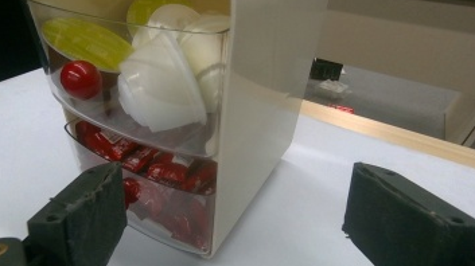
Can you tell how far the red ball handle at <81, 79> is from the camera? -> About 12.5 cm
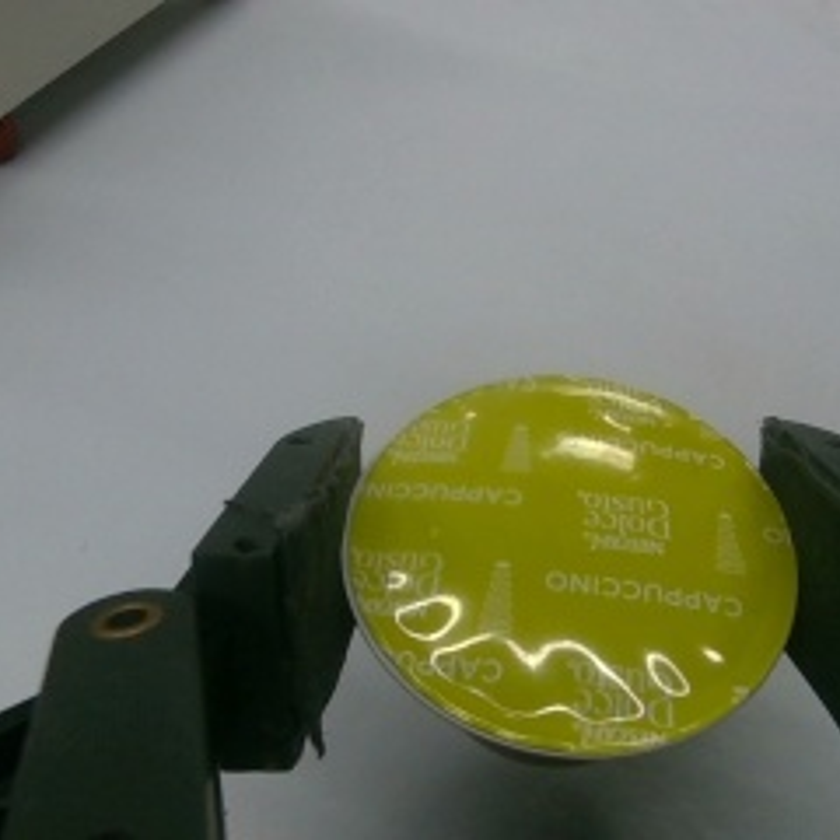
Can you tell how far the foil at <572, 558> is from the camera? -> About 8.5 cm
